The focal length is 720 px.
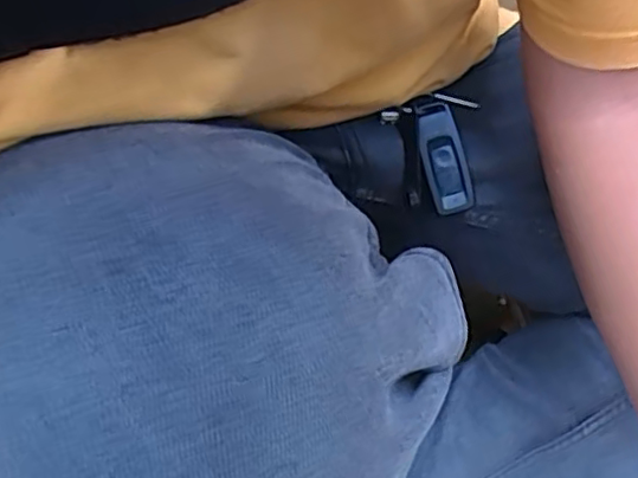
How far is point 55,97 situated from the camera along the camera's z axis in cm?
26.1

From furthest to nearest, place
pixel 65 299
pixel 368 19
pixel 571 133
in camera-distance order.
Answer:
pixel 571 133, pixel 368 19, pixel 65 299

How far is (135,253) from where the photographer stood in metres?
0.189

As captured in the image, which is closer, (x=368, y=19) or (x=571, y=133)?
(x=368, y=19)

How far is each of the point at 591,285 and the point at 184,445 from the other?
254mm

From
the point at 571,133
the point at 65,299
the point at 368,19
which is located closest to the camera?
the point at 65,299

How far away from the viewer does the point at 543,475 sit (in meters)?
0.485

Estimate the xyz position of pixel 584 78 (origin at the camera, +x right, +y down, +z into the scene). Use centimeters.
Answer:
(13.2, -8.0, 33.9)

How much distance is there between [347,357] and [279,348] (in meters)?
0.020

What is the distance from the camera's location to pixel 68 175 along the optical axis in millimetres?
240

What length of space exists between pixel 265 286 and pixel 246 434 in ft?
0.117

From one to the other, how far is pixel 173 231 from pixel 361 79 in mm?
189

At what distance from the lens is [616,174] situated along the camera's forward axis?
1.106ft

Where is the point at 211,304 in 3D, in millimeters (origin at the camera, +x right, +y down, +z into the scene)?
(-24, 16, 178)

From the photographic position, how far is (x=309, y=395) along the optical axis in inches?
7.02

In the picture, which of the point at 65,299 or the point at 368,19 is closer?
the point at 65,299

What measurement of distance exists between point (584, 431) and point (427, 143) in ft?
0.720

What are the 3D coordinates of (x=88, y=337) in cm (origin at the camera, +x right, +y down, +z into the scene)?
(-5.1, 2.3, 17.7)

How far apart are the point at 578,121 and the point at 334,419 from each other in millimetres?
232

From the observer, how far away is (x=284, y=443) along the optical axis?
0.175 metres

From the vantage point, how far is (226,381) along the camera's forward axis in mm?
172

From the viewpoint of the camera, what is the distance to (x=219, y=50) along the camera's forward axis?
0.266 metres
